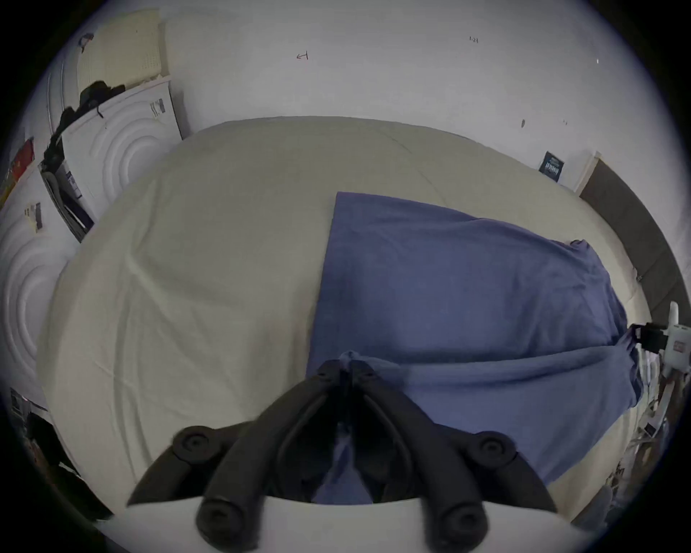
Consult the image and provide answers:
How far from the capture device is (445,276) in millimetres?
189

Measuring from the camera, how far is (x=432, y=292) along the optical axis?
17.9 centimetres

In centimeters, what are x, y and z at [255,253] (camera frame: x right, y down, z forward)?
(-8.9, -2.3, 18.8)

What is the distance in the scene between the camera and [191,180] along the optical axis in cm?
29.0

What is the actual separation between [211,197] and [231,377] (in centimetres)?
26.1

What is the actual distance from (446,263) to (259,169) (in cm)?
32.2

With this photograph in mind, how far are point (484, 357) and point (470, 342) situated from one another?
0.02 metres

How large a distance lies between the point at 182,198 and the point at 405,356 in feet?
1.28

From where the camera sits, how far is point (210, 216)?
8.78 inches

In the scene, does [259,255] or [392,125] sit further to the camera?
[392,125]

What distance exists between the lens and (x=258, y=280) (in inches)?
6.75

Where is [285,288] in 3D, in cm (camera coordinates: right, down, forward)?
(-5.1, 1.0, 16.8)

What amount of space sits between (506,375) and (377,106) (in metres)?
0.91

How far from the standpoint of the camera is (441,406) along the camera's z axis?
4.97 inches

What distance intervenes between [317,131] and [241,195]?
0.34 metres

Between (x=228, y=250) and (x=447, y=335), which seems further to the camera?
(x=228, y=250)

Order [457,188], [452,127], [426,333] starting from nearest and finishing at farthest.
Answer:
[426,333], [457,188], [452,127]

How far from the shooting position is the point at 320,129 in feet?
1.55

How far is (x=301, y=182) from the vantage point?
0.27 metres

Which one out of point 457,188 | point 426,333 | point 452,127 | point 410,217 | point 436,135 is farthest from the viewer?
point 452,127

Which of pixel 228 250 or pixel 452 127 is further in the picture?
pixel 452 127

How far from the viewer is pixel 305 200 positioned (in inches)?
9.52

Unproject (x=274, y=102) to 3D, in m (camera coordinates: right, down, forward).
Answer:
(-0.300, -0.736, 0.620)
